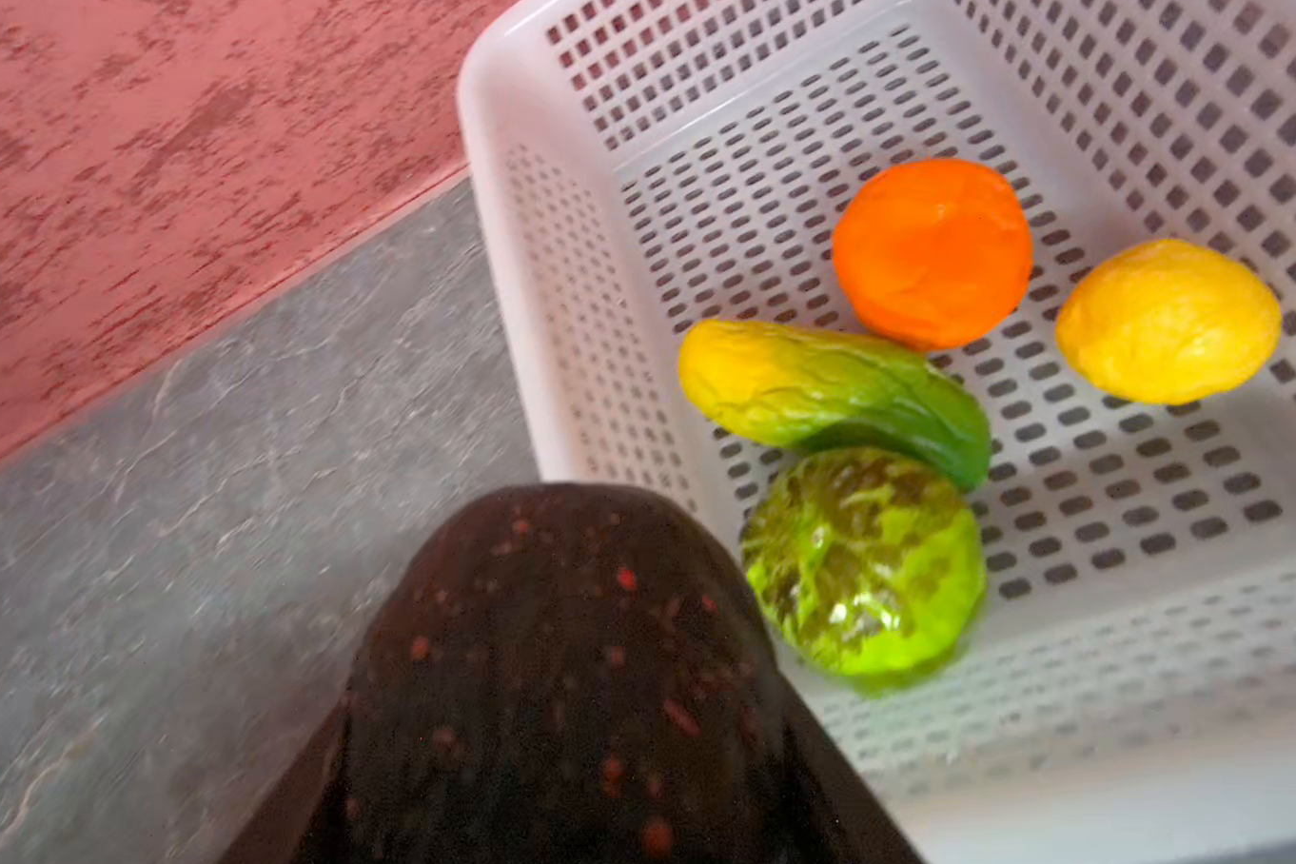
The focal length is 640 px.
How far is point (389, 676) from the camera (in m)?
0.069
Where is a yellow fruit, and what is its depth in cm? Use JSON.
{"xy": [1170, 323], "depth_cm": 20.6}
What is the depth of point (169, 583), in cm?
45.6
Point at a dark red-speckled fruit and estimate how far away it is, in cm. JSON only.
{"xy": [568, 758], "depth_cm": 5.9}
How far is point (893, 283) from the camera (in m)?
0.249
